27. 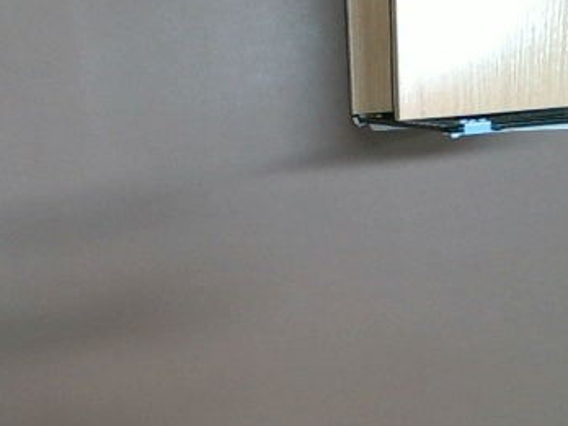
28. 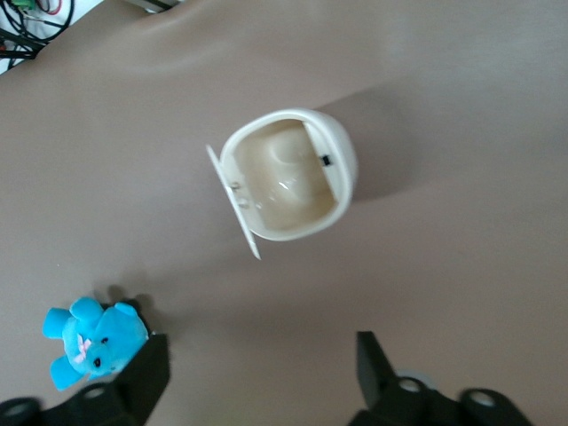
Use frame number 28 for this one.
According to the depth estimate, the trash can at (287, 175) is 48cm from the camera.
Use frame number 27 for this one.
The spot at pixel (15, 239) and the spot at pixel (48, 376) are 15cm apart.
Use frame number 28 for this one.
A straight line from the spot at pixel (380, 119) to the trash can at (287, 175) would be 14cm long.
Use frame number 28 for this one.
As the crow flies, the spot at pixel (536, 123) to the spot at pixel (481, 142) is 6cm.
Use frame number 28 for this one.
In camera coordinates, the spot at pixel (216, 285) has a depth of 59cm.
